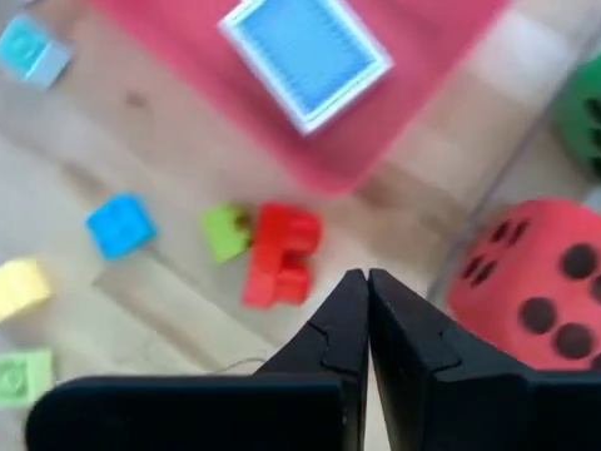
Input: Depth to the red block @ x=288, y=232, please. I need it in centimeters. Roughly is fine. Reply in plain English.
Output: The distance from the camera to the red block @ x=288, y=232 is 24 cm.
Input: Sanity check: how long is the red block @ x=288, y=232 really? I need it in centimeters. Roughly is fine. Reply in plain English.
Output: Along its longest axis, the red block @ x=288, y=232 measures 6 cm.
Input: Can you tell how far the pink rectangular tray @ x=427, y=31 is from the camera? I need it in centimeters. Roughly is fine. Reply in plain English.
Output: The distance from the camera to the pink rectangular tray @ x=427, y=31 is 26 cm.
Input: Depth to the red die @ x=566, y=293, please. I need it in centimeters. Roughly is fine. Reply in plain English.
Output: The distance from the camera to the red die @ x=566, y=293 is 17 cm.
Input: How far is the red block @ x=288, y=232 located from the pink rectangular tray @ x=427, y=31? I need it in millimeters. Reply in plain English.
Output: The real-world distance between the red block @ x=288, y=232 and the pink rectangular tray @ x=427, y=31 is approximately 155 mm.
